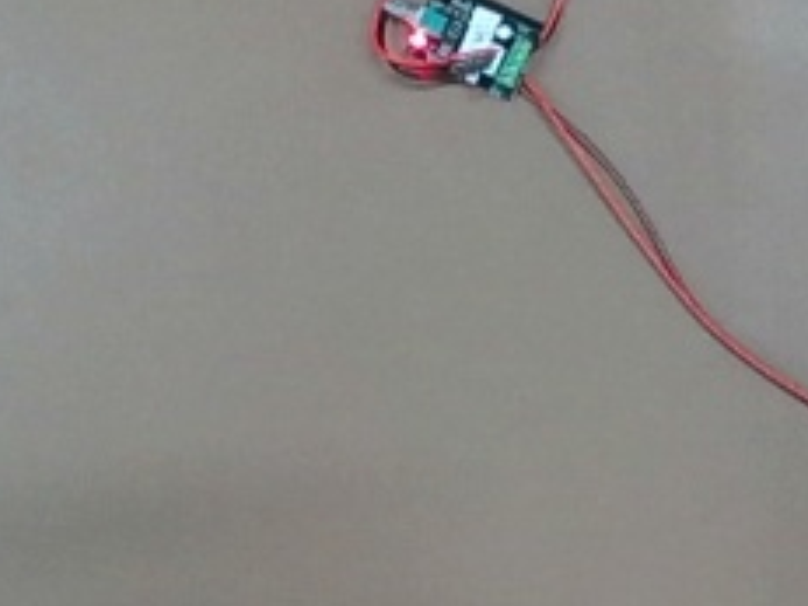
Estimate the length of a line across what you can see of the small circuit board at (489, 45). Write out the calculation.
Physical size ≈ 5.0 cm
Edge pixels: (419, 14), (527, 63)
Size in pixels = √((527 - 419)² + (63 - 14)²) = 119 px
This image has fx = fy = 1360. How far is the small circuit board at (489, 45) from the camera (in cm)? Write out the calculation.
Distance from the camera = focal length × physical size / size in pixels = 1360 × 5.0 / 119 = 57.1 cm
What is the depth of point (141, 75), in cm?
58.5
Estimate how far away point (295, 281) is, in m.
0.586
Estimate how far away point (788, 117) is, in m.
0.569
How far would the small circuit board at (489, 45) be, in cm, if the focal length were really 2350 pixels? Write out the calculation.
Distance from the camera = focal length × physical size / size in pixels = 2350 × 5.0 / 119 = 98.7 cm
